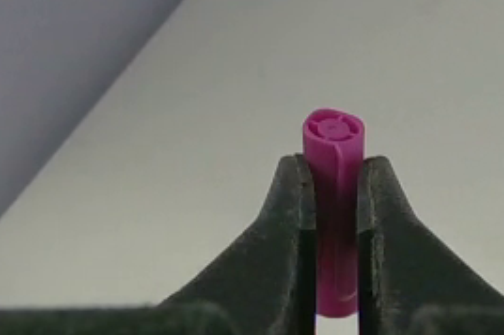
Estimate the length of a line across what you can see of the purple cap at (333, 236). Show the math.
Actual span ~ 3.9 cm
Opposite edges: (333, 110), (333, 317)
Span in pixels = 317 - 110 = 207 px
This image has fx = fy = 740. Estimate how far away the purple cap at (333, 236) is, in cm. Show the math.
Distance = focal length * actual span / span in pixels = 740 * 3.9 / 207 = 13.9 cm
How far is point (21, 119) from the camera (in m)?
0.820
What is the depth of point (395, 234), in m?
0.101
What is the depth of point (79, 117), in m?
0.873
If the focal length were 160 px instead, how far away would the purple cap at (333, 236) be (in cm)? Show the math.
Distance = focal length * actual span / span in pixels = 160 * 3.9 / 207 = 3.0 cm
